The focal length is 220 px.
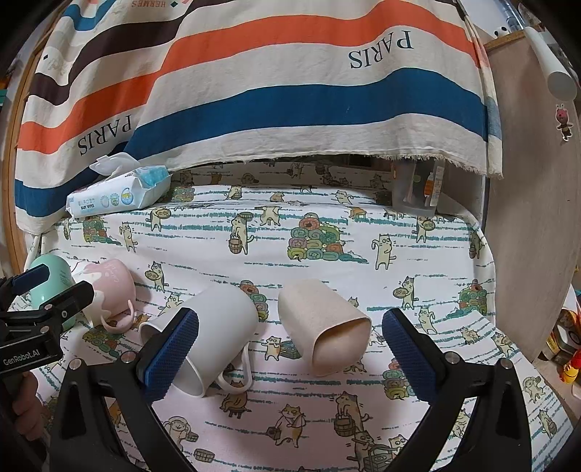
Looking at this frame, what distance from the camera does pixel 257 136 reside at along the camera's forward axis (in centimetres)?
29.8

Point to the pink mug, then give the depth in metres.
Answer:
[113,291], 0.235 metres

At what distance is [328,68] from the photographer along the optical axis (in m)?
0.252

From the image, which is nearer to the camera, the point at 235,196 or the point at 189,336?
the point at 189,336

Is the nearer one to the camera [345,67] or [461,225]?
[345,67]

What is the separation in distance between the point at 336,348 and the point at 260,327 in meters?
0.126

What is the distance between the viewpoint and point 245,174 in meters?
0.423

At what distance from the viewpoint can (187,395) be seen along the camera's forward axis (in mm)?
163

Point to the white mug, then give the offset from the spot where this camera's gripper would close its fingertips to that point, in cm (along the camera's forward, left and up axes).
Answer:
(211, 334), offset (5.3, 7.3, -4.5)

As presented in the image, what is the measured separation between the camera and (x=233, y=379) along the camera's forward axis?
7.66 inches

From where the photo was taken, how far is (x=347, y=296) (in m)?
0.309

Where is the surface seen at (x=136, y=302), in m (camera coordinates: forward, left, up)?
(0.303, 0.260, -0.098)

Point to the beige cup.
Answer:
[323,334]

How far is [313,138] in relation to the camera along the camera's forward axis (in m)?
0.297

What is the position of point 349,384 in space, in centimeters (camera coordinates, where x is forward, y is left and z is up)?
(19.0, -6.1, -14.3)

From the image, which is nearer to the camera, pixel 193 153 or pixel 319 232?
pixel 319 232

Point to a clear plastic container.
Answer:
[418, 189]

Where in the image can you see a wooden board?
(534, 218)

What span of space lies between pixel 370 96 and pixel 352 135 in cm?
7.0

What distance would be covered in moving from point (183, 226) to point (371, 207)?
0.895 ft

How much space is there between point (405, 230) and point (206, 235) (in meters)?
0.283

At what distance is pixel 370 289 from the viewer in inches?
12.13
